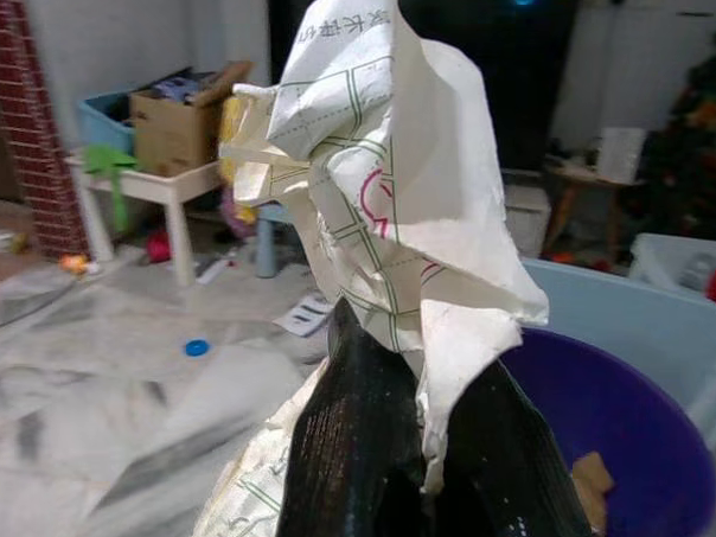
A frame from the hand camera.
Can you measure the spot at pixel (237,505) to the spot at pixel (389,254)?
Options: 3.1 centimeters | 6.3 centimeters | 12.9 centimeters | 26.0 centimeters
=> 6.3 centimeters
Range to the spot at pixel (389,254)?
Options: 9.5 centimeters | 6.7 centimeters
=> 6.7 centimeters
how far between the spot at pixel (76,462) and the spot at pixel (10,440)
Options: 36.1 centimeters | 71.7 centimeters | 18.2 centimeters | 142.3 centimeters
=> 18.2 centimeters
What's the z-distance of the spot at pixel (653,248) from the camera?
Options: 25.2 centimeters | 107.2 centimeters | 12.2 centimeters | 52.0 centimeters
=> 107.2 centimeters
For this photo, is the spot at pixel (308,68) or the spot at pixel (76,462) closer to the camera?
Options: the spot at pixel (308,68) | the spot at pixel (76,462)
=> the spot at pixel (308,68)
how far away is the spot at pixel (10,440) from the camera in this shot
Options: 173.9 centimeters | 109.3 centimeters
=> 109.3 centimeters
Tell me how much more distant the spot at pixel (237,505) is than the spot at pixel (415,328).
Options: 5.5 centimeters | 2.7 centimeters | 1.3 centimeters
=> 2.7 centimeters
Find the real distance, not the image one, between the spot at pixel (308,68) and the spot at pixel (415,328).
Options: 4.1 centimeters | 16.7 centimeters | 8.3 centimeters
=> 4.1 centimeters
